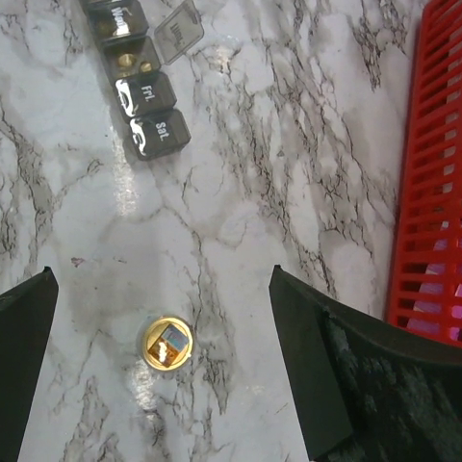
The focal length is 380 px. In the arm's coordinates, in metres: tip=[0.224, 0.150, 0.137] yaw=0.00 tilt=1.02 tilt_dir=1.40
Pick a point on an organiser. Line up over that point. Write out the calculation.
Organiser: at (141, 96)
Spot straight below the gripper: (120, 281)
Gap right in the picture ≈ 0.009 m
Gap up in the picture ≈ 0.128 m
Picture right, in the arm's axes = (cos(yaw), sin(yaw)) = (cos(0.00), sin(0.00)) = (1.000, 0.000)
Picture up, in the arm's axes = (-sin(yaw), cos(yaw)) = (0.000, 1.000)
Move = gap right × picture right + gap up × picture up = 0.009 × (1.000, 0.000) + 0.128 × (0.000, 1.000) = (0.009, 0.128) m
New position = tip + move = (0.224, 0.150) + (0.009, 0.128) = (0.233, 0.278) m
Length of the move = √(0.009² + 0.128²) = 0.128 m
Lined up before the move (within 0.02 m)? 0.128 ≥ 0.02, so no
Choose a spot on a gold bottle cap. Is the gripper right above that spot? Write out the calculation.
Gold bottle cap: at (166, 343)
Spot straight below the gripper: (120, 281)
Gap right in the picture ≈ 0.030 m
Gap up in the picture ≈ -0.042 m
Picture right, in the arm's axes = (cos(yaw), sin(yaw)) = (cos(0.00), sin(0.00)) = (1.000, 0.000)
Picture up, in the arm's axes = (-sin(yaw), cos(yaw)) = (0.000, 1.000)
Move = gap right × picture right + gap up × picture up = 0.030 × (1.000, 0.000) + (-0.042) × (0.000, 1.000) = (0.030, -0.042) m
New position = tip + move = (0.224, 0.150) + (0.030, -0.042) = (0.254, 0.108) m
Length of the move = √(0.030² + (-0.042)²) = 0.052 m
Lined up (within 0.02 m)? 0.052 ≥ 0.02, so no
